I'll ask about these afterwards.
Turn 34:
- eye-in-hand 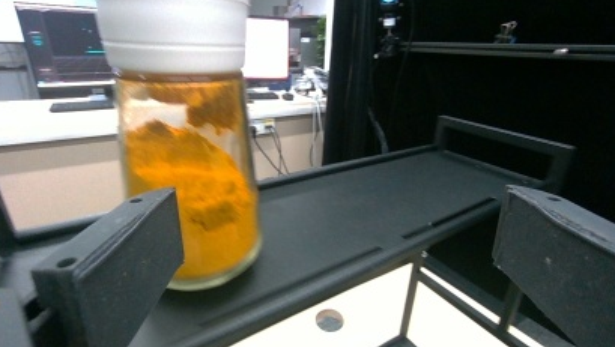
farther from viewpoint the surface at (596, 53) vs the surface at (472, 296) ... surface at (596, 53)
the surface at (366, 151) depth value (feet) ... 5.4
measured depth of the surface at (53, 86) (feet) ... 4.9
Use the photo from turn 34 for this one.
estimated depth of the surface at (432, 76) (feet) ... 4.2
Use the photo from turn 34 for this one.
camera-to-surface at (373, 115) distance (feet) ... 5.2
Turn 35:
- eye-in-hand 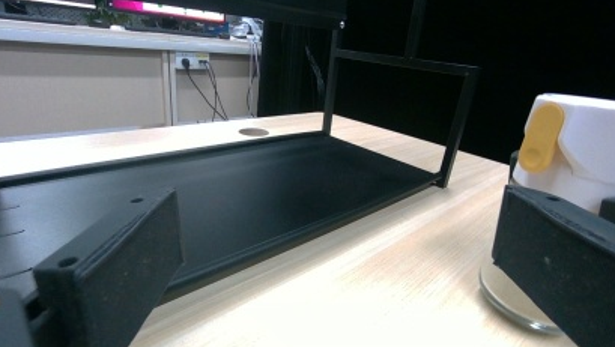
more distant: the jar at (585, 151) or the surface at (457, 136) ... surface at (457, 136)
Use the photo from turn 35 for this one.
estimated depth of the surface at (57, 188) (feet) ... 1.0
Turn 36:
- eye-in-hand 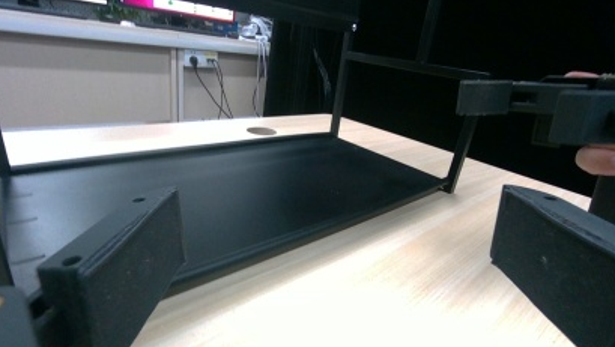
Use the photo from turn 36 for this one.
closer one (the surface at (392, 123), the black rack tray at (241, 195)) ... black rack tray at (241, 195)
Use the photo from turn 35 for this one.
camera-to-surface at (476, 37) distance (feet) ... 3.5
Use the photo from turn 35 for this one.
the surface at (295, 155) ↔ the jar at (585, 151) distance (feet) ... 1.1
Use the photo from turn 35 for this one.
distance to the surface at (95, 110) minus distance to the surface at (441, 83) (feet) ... 0.8
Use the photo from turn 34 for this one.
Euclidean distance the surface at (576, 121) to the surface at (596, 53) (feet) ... 0.6
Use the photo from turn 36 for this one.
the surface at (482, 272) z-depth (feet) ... 0.8
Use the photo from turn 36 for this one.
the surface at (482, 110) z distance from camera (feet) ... 0.8
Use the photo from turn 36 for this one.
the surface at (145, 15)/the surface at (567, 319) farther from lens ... surface at (145, 15)
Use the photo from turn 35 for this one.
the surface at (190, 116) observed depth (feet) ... 5.6
